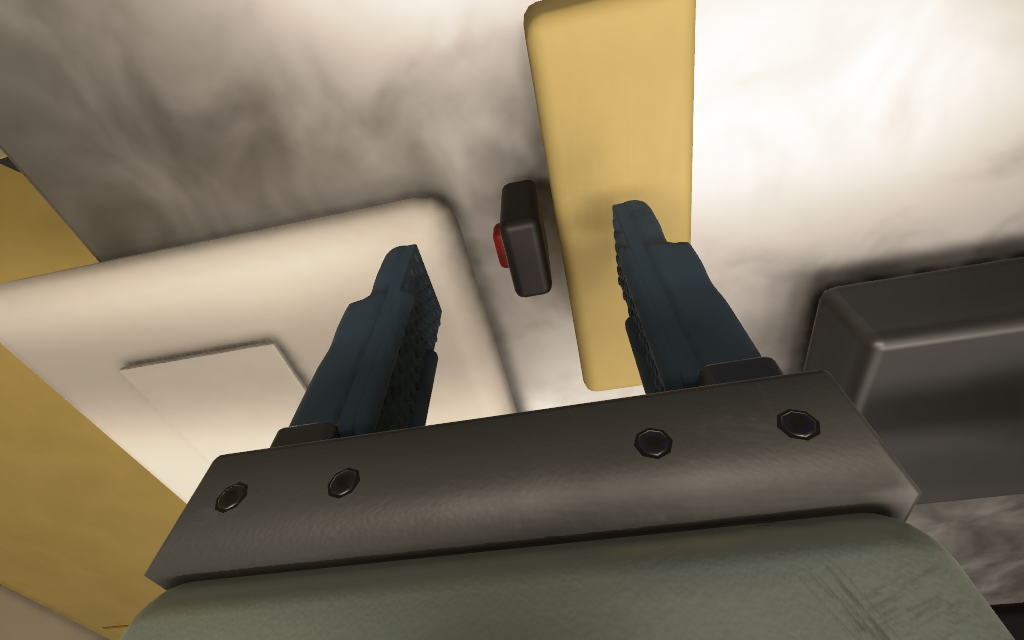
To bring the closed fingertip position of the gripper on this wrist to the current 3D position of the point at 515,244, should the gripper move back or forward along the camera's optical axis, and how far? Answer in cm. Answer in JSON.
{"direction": "forward", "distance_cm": 2.6}

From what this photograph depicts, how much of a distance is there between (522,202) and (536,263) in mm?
25

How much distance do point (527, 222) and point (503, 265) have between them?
29 mm

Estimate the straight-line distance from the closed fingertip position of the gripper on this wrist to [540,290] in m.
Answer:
0.040

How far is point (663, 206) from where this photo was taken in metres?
0.166

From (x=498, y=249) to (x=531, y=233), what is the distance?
0.023 metres

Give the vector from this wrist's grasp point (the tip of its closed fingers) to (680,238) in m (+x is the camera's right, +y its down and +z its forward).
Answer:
(0.061, -0.011, 0.022)

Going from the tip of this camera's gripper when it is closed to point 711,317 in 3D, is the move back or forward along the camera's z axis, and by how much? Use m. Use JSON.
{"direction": "back", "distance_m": 0.062}

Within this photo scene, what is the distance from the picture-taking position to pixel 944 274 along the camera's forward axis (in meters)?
0.241

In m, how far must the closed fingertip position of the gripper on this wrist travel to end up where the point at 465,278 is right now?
0.076

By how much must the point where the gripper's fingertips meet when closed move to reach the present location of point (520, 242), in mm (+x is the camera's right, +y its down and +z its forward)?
(1, -11, 25)

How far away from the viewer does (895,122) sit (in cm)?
20.5

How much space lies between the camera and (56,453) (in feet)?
5.551

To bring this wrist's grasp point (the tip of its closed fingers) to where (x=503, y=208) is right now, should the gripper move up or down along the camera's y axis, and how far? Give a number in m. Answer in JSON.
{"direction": "up", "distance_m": 0.026}

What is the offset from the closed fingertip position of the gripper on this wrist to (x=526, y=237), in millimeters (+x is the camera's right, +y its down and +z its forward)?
(3, -12, 24)

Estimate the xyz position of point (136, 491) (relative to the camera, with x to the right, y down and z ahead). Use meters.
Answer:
(-1.492, 0.681, 1.839)

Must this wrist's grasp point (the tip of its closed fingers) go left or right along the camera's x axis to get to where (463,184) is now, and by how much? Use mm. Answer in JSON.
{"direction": "left", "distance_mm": 26}

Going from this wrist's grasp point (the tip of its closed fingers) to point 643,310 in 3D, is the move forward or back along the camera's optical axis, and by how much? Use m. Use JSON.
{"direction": "back", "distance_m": 0.053}

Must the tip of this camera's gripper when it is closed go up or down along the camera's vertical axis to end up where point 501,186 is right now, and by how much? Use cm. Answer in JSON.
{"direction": "up", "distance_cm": 4.5}

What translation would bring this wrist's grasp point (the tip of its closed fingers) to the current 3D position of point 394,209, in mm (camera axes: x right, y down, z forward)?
(-55, -30, 55)
